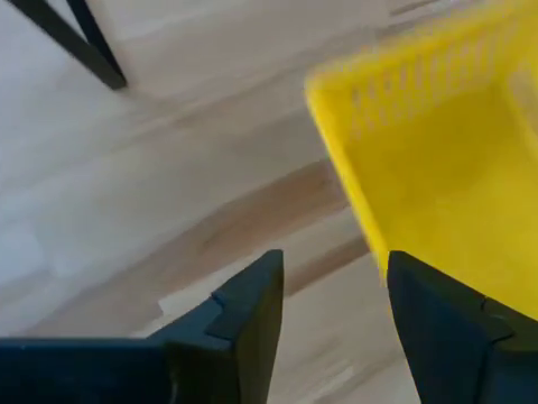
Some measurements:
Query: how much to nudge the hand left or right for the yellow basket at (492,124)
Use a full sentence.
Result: Taken left-right from the claw, the yellow basket at (492,124) is located 5.6 inches to the right.
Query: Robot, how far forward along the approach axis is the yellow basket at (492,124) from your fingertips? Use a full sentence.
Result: Along the tool axis, the yellow basket at (492,124) sits beyond the tool tip by 8.2 inches.
